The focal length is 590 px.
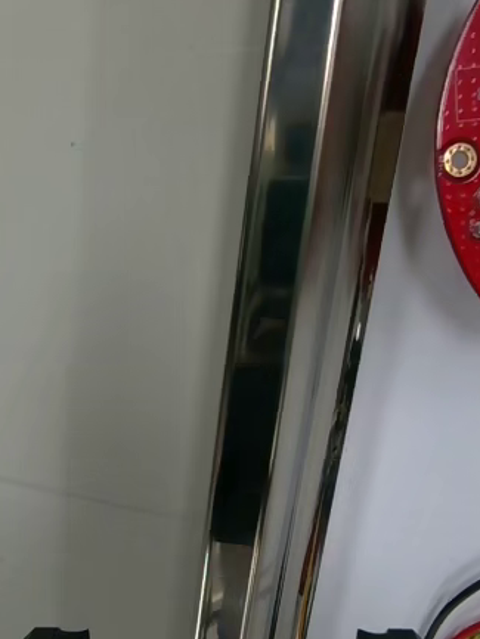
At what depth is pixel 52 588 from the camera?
0.534 ft

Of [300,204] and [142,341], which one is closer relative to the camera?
[300,204]

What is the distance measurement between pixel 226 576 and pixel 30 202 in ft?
0.320

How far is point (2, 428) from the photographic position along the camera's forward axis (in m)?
0.155

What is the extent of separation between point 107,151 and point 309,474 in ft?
0.289

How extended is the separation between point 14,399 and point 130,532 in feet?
0.157

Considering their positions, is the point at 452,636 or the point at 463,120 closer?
the point at 463,120

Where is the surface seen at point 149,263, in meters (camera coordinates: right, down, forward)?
(-0.021, -0.013, 0.140)

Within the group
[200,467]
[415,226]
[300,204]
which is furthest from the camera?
[200,467]

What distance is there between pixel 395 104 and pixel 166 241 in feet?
0.187

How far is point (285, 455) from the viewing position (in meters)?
0.116

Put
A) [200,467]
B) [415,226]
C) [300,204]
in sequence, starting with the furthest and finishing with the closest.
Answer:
[200,467] → [415,226] → [300,204]

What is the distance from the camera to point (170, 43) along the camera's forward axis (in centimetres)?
13.0

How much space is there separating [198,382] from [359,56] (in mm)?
79

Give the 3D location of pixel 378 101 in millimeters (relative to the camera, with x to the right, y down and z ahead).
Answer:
(26, -42, 115)

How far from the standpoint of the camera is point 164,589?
0.513ft

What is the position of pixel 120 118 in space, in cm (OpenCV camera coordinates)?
(-2.7, -4.5, 13.5)

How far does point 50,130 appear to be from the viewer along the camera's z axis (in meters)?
0.138

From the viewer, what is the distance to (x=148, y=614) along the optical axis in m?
0.159

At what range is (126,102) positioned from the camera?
0.134m

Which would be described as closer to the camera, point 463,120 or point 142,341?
point 463,120

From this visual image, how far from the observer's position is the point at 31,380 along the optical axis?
0.151m

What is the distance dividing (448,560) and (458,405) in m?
0.040
